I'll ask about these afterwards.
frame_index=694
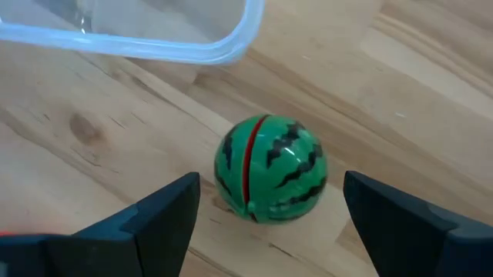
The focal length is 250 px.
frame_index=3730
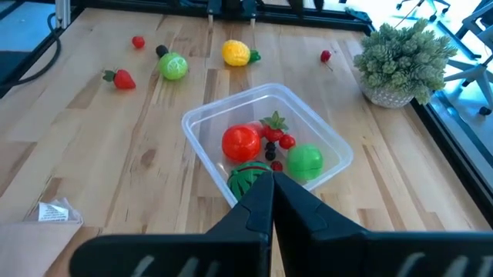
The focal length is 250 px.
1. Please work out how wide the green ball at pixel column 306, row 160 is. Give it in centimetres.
approximately 4.8 cm
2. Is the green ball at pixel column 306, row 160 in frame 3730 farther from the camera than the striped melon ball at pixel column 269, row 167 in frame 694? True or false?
true
